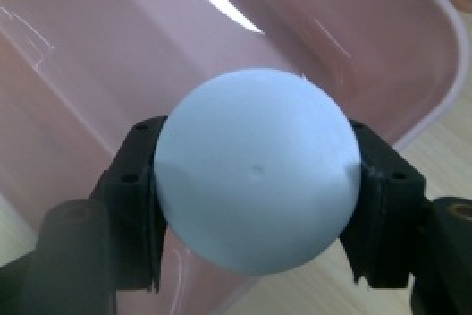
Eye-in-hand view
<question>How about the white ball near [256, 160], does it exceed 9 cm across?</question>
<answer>Nope.</answer>
